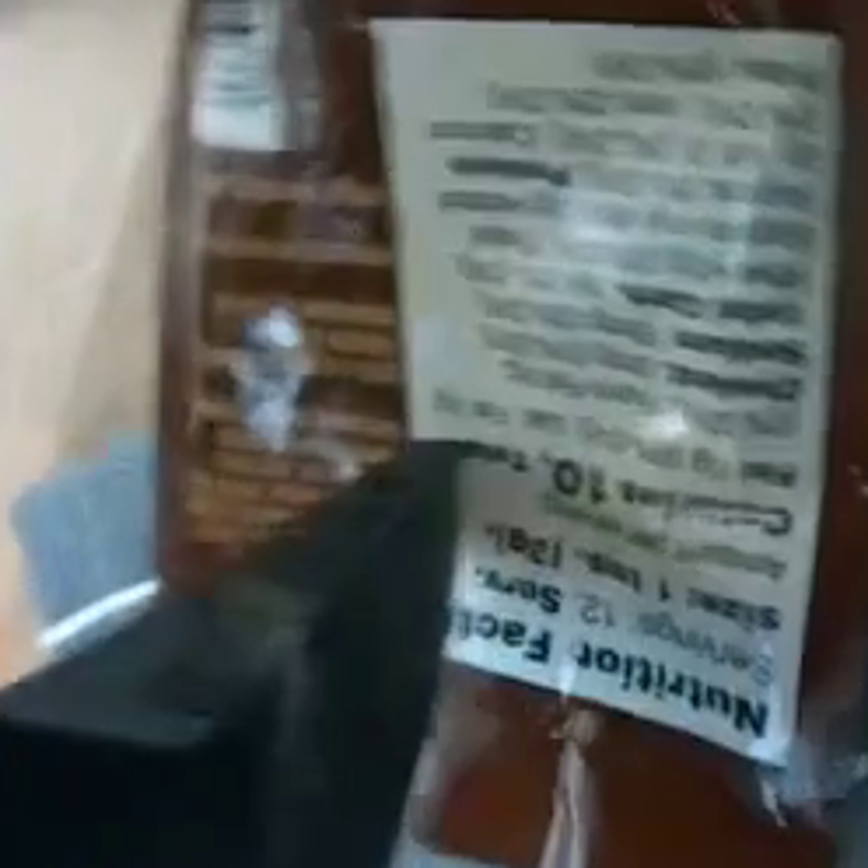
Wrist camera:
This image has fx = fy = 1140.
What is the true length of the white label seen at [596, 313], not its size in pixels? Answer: My estimate is 6.1 cm.
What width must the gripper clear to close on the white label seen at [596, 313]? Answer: 3.9 cm or so.
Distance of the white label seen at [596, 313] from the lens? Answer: About 9.9 cm.
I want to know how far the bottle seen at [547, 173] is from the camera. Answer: 10.0 cm or so.
